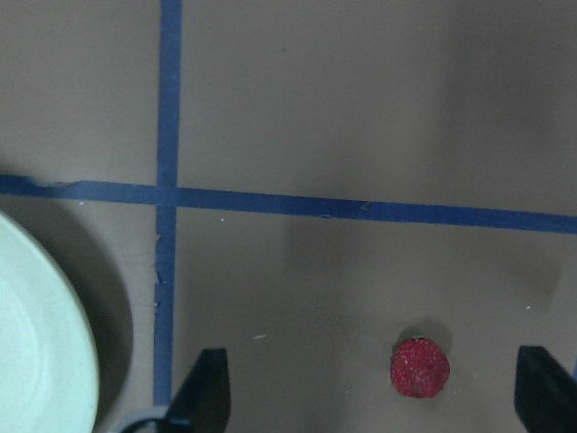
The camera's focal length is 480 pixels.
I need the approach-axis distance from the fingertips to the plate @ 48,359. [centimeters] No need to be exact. 7 cm or so.
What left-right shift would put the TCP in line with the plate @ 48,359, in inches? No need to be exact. 6 in to the left.
